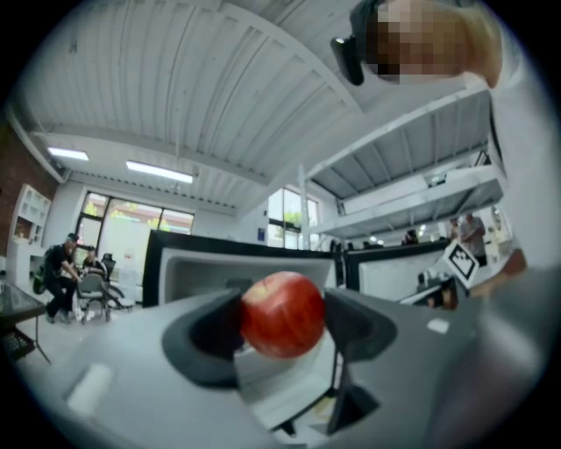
I'm wondering how far the surface at x=316, y=255 is from the apple at x=282, y=315. A rough figure will do. -> They're about 245 millimeters apart.
please estimate depth for the apple at x=282, y=315
A rough figure will do. -> I'd estimate 76 millimeters.
I want to know how far the surface at x=252, y=165 is from the camera. A rough figure will do. -> I'd say 2206 millimeters.
How far is the surface at x=251, y=320 from where the picture was taken? A rough figure will do. -> Close to 83 millimeters.
Which lies at a shorter distance from the camera: the surface at x=292, y=203 or the surface at x=220, y=285? -> The surface at x=220, y=285 is the nearer one.
What is the distance between the camera and the surface at x=316, y=255? A rough figure will do. -> The surface at x=316, y=255 sits about 305 millimeters away.
Quick one: the surface at x=203, y=254 nearer the lens than the surface at x=293, y=220? True or false? -> true
